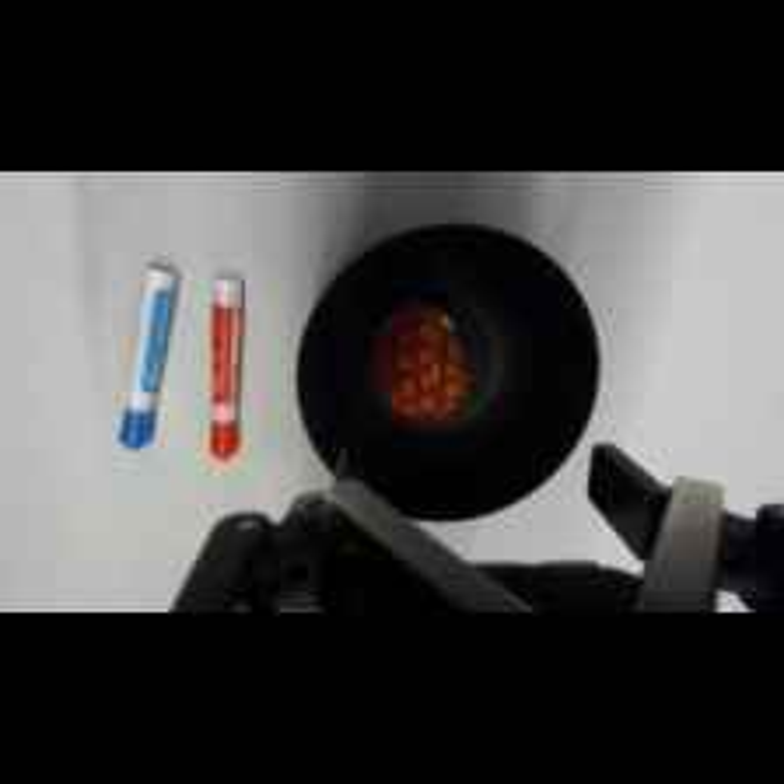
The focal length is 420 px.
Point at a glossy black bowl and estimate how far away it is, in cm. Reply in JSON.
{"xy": [526, 334], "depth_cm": 27.6}
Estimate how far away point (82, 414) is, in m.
0.287
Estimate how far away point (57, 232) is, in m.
0.257
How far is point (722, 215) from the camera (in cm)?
28.9
